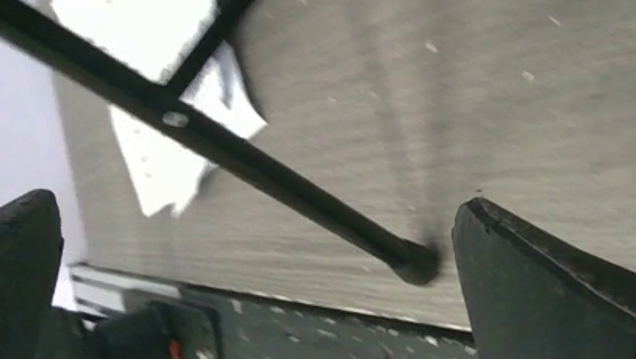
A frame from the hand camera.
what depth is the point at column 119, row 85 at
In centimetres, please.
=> 19.8 centimetres, roughly.
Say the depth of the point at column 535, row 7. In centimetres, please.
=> Around 25.0 centimetres.
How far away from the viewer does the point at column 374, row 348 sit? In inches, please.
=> The depth is 14.6 inches.
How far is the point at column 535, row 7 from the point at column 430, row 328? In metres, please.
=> Around 0.163 metres, point to point.
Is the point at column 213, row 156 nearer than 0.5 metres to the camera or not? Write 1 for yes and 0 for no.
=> 1
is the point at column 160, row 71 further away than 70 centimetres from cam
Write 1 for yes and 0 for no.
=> 0
